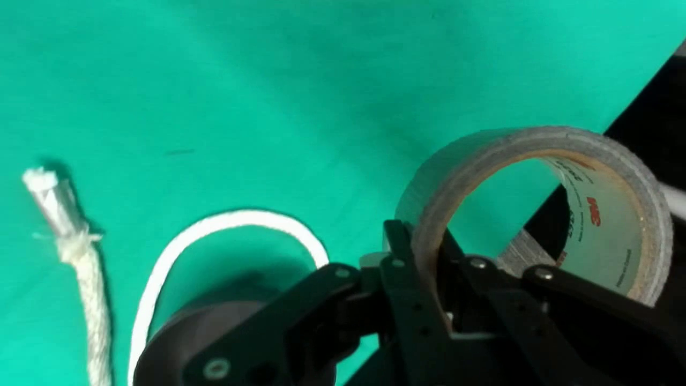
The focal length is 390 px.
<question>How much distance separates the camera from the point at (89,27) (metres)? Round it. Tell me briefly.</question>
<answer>Along the camera's viewing axis, the point at (89,27) is 0.29 metres out.</answer>
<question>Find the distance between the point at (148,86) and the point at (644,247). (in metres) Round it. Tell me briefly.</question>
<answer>The estimated distance from the point at (644,247) to the point at (148,86) is 0.33 metres.</answer>
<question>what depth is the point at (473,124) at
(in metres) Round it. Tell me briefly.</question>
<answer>The point at (473,124) sits 0.39 metres from the camera.</answer>
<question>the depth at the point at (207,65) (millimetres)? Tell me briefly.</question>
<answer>Looking through the camera, the point at (207,65) is about 316 millimetres away.</answer>
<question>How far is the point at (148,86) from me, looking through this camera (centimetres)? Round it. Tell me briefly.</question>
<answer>The distance between the lens and the point at (148,86) is 31 centimetres.</answer>
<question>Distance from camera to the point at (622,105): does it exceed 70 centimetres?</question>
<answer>Nope.</answer>
